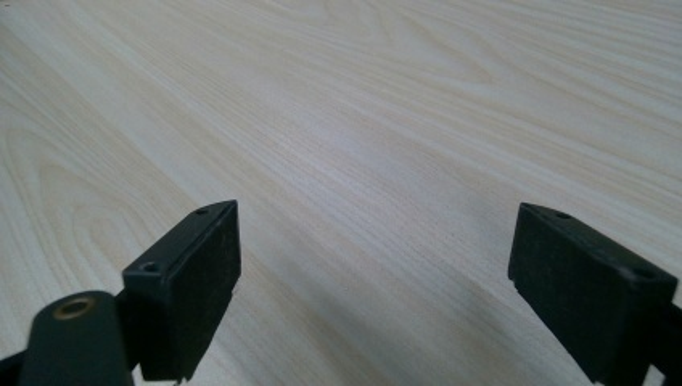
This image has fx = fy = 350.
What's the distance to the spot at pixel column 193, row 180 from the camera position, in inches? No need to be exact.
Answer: 6 in
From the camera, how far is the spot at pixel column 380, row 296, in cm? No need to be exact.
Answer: 12 cm
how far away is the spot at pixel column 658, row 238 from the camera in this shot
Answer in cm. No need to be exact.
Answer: 12 cm
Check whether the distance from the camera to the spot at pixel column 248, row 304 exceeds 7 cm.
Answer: yes
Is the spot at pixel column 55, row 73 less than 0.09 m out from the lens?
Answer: no
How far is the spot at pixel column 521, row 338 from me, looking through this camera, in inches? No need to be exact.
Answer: 4 in
